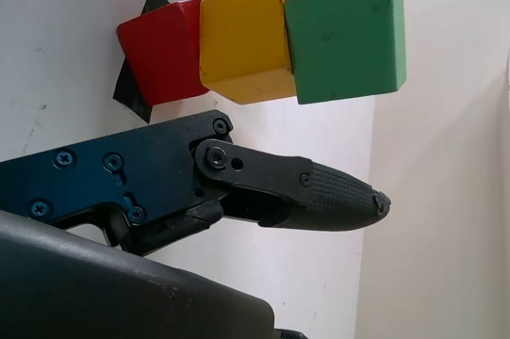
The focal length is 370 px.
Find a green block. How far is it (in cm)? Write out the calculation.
Pixel: (345, 28)
Endpoints: (289, 48), (403, 34)
Size in the image = √((403 − 289)² + (48 − 34)²) = 115 px
True size ≈ 5.1 cm
Depth = focal length × true size / size in the image = 370 × 5.1 / 115 = 16.4 cm
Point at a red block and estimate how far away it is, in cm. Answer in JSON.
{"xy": [161, 40], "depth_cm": 18.9}
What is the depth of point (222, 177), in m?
0.092
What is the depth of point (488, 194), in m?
0.608
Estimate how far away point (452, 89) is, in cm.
68.7
